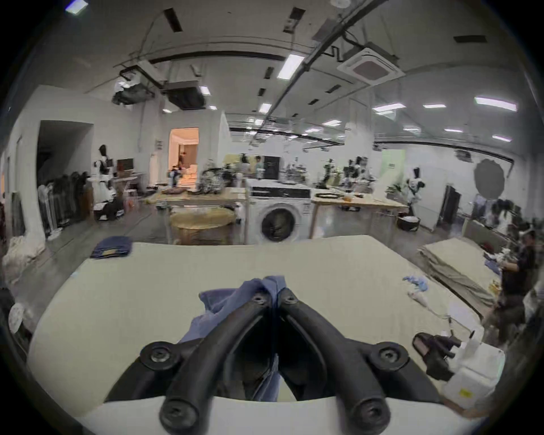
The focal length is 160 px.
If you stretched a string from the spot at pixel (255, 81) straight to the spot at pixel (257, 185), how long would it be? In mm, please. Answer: Roughly 7559mm in a straight line.
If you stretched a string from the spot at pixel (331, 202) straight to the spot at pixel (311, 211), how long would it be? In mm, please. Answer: Roughly 228mm in a straight line.
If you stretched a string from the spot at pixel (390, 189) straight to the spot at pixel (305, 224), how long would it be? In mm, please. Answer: Roughly 4297mm in a straight line.
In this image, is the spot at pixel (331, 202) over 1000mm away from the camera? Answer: yep
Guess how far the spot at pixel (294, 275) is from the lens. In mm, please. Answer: Close to 718mm.
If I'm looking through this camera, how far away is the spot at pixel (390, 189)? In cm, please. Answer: I'd say 411.4cm.
